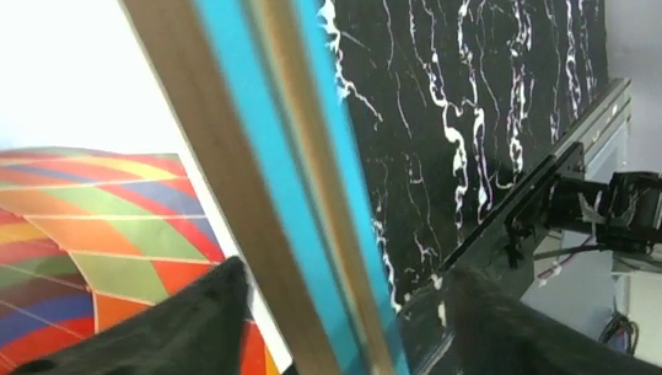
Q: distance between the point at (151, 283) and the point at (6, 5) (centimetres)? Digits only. 13.7
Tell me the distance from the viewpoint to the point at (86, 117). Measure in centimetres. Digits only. 23.8
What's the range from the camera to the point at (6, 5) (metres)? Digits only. 0.211
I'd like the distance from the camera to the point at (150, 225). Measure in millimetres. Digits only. 265
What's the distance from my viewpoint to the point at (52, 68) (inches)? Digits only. 8.9
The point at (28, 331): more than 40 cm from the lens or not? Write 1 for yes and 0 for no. 0
